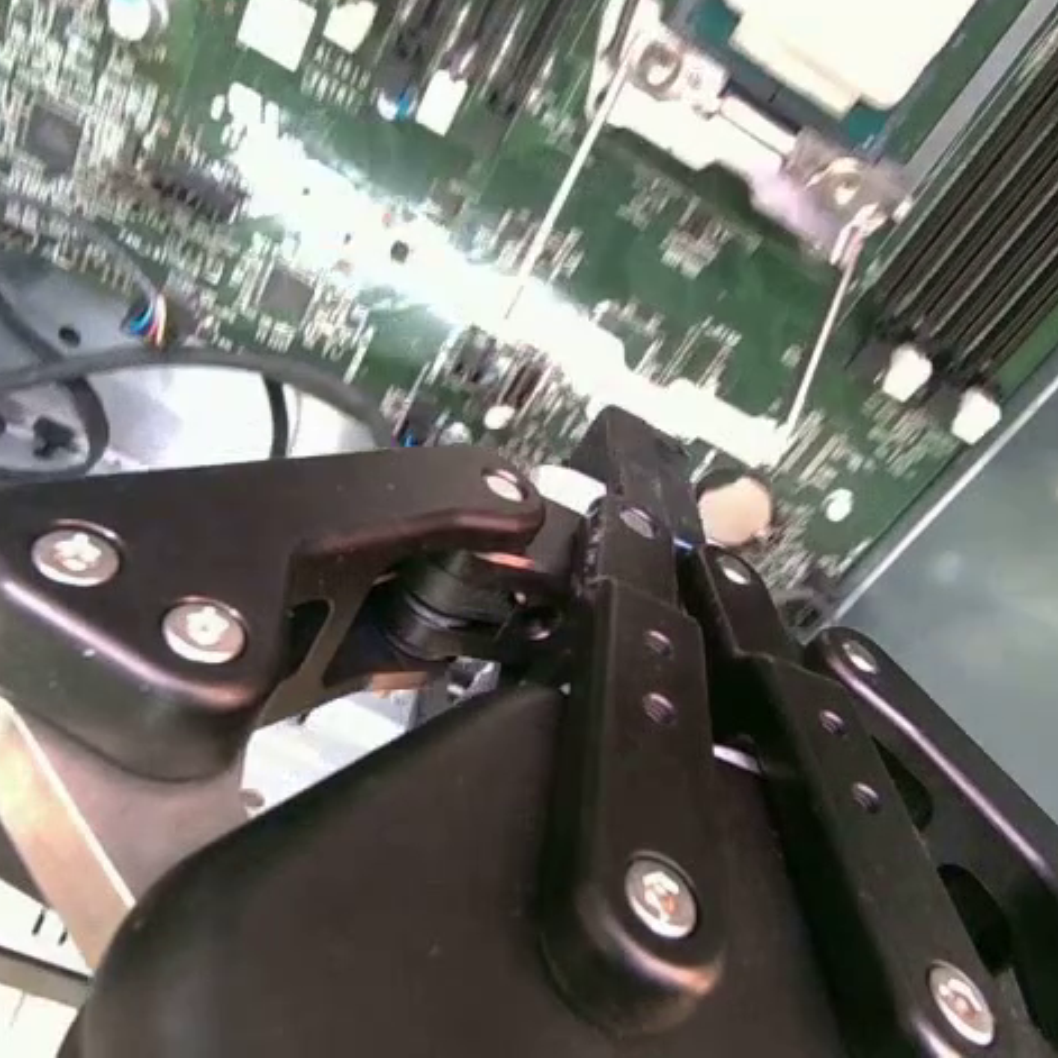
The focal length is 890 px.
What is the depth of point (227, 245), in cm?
20.7
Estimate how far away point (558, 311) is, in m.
0.212
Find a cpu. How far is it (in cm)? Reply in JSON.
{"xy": [852, 25], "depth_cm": 17.1}
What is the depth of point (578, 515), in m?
0.127
